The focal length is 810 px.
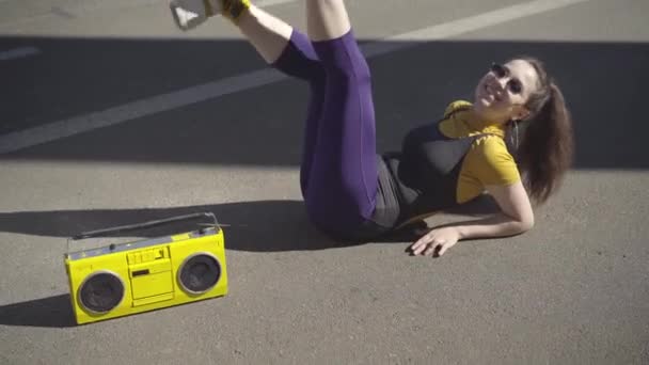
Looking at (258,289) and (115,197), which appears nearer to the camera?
(258,289)

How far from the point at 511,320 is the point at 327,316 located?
2.25ft

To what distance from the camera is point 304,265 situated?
11.0 ft

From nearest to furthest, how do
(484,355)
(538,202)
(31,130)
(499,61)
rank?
1. (484,355)
2. (538,202)
3. (31,130)
4. (499,61)

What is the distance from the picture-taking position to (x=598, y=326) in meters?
3.01

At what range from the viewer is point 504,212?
3396 millimetres

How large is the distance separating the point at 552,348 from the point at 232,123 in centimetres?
237

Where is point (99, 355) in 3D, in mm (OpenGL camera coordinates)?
(-775, -598, -2807)

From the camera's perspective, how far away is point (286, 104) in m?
4.84

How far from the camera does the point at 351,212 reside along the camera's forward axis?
3271 millimetres

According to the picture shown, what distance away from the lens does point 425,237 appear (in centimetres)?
344

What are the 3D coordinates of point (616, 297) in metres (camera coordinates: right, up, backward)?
(1.14, -0.45, -3.17)

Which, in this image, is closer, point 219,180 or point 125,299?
point 125,299

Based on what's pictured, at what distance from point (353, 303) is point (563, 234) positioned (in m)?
1.09

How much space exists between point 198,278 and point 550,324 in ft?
4.30

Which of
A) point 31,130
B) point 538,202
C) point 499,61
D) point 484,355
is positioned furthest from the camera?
point 499,61

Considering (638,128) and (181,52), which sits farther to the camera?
(181,52)

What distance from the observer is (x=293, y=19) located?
20.0 ft

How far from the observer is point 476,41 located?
5727mm

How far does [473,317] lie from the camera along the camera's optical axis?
3.05 metres

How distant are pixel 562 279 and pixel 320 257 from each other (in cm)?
98

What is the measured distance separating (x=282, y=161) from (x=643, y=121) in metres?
2.10

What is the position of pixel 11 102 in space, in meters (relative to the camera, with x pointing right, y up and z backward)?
(-1.85, 0.47, -4.81)
